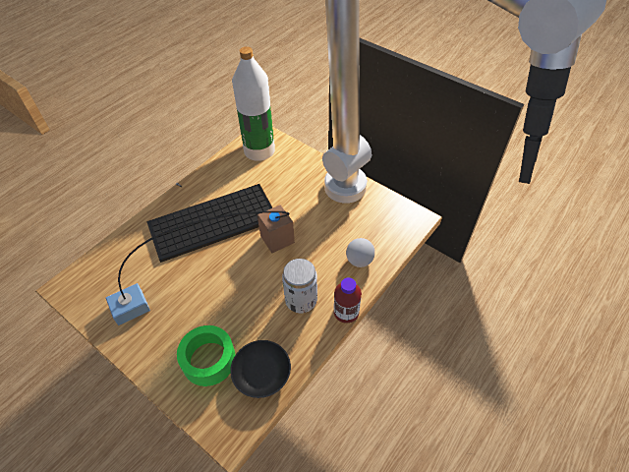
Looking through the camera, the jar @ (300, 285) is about 97.8cm away.
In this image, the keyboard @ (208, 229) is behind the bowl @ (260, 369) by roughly 20.5cm.
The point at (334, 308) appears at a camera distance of 103.9cm.
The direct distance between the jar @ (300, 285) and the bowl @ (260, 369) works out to 18.8cm.
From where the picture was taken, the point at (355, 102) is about 105.8cm away.
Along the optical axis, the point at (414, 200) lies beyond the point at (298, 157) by 44.5cm.
